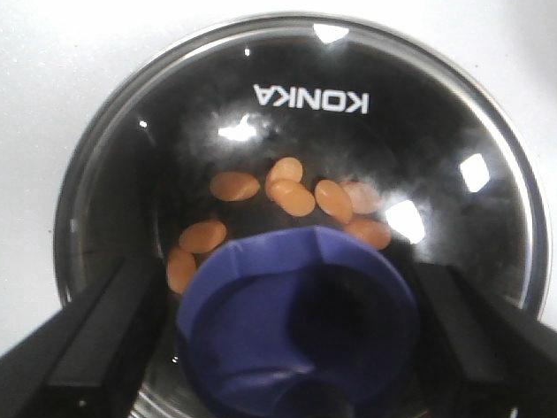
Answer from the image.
Which is the far one, pixel column 226, row 408 or pixel column 154, row 105? Answer: Pixel column 154, row 105
Which is the closer of the two, pixel column 141, row 304 or pixel column 87, row 96? Answer: Pixel column 141, row 304
From the camera, how far is the knob at column 296, row 326? Round it. Answer: 4 inches
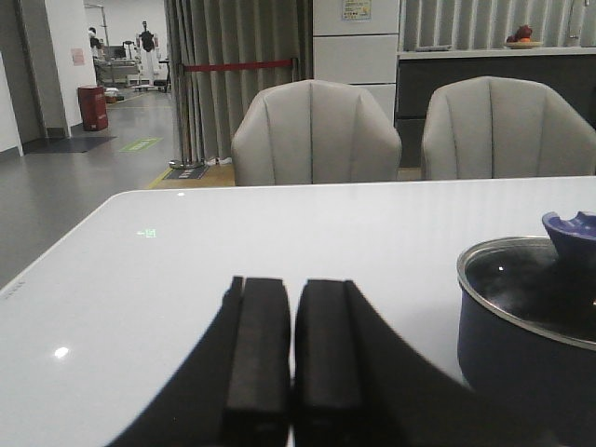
Which is the far one, pixel column 324, row 251 or pixel column 406, row 354? Answer: Pixel column 324, row 251
Which is the closer of the two, pixel column 461, row 96 or pixel column 474, row 241? Answer: Pixel column 474, row 241
From the camera, how far is pixel column 5, row 408? Round it. Answer: 14 inches
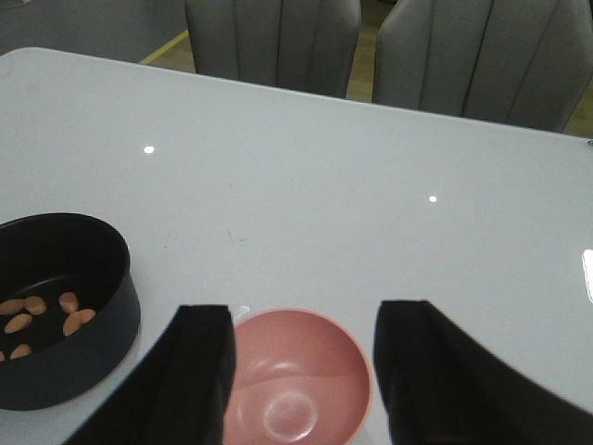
Which is the far one, pixel column 250, row 95 or the empty pink bowl at column 301, row 400? Answer: Pixel column 250, row 95
Which is the closer of the two, pixel column 197, row 369 or pixel column 191, row 26? Answer: Pixel column 197, row 369
From the camera, how far is pixel column 99, row 200? Round it. Answer: 24 inches
